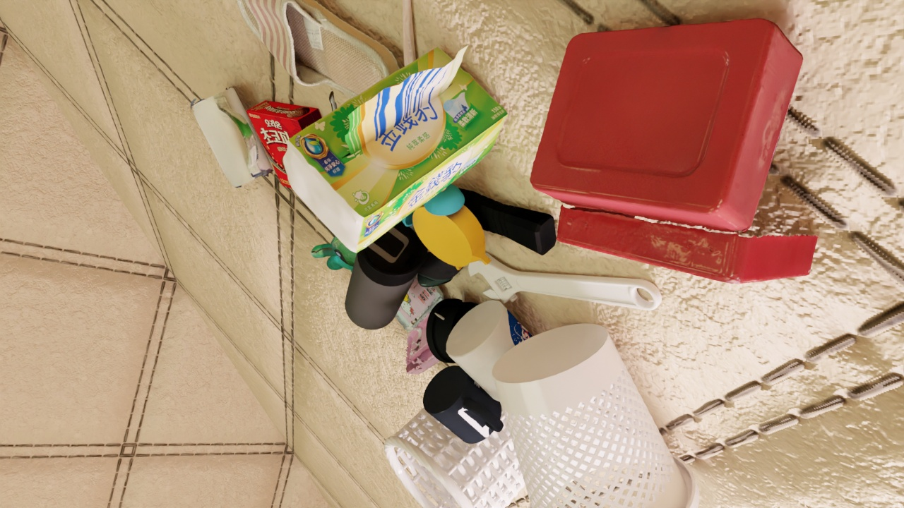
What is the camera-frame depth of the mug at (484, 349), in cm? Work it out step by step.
Edge pixels: (445, 343), (500, 395)
Physical size parallel to the image plane ≈ 9.6 cm
Size in pixels = √((500 - 445)² + (395 - 343)²) = 76 px
Focal length ≈ 650 px
Depth = focal length · physical size / size in pixels = 650 · 9.6 / 76 = 82.1 cm
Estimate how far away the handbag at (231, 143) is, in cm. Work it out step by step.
Edge pixels: (209, 96), (252, 181)
Physical size parallel to the image plane ≈ 14.8 cm
Size in pixels = √((252 - 209)² + (181 - 96)²) = 95 px
Depth = focal length · physical size / size in pixels = 650 · 14.8 / 95 = 101.3 cm
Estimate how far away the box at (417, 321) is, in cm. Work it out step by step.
Edge pixels: (417, 281), (411, 374)
Physical size parallel to the image plane ≈ 14.6 cm
Size in pixels = √((417 - 411)² + (374 - 281)²) = 93 px
Depth = focal length · physical size / size in pixels = 650 · 14.6 / 93 = 102.0 cm
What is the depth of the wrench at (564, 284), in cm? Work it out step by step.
Edge pixels: (469, 273), (659, 305)
Physical size parallel to the image plane ≈ 21.6 cm
Size in pixels = √((659 - 469)² + (305 - 273)²) = 193 px
Depth = focal length · physical size / size in pixels = 650 · 21.6 / 193 = 72.7 cm
